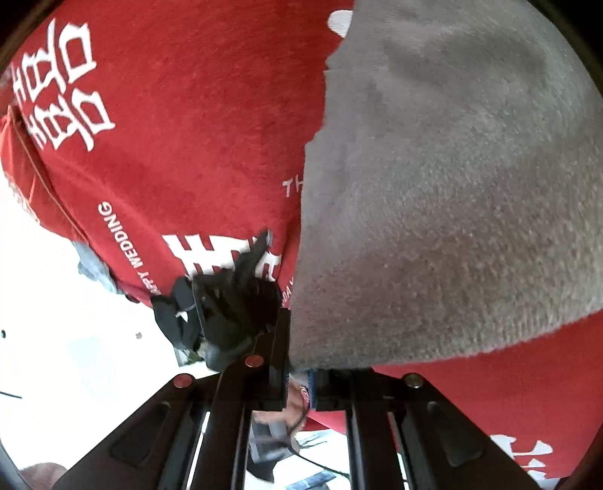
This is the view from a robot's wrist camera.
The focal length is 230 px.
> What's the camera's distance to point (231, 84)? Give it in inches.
approx. 7.7 in
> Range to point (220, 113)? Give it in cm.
approx. 22.5 cm
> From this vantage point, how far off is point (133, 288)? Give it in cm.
approx. 60.4 cm
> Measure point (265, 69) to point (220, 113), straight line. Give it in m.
approx. 0.074 m
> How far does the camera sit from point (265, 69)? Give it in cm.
approx. 18.9 cm
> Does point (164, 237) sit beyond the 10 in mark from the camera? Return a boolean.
true
